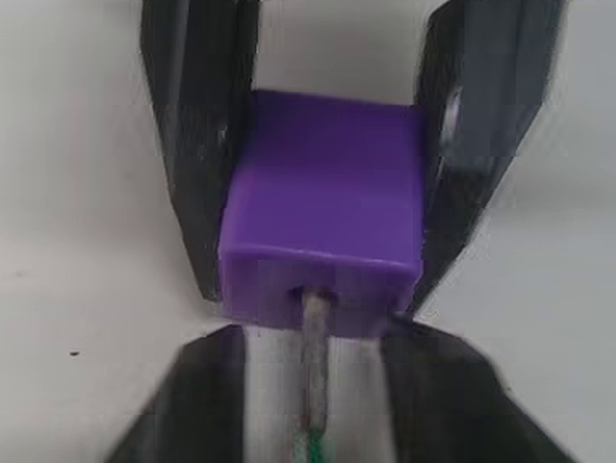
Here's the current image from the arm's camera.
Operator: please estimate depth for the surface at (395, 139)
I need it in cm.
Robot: Approx. 9.7 cm
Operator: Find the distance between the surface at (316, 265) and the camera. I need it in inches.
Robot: Approx. 3.5 in
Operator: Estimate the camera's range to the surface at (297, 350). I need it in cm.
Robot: Approx. 10.6 cm
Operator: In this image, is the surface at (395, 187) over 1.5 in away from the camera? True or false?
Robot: True
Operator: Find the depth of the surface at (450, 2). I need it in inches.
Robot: Approx. 3.6 in
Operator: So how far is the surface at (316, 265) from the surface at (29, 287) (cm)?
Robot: Approx. 5.3 cm
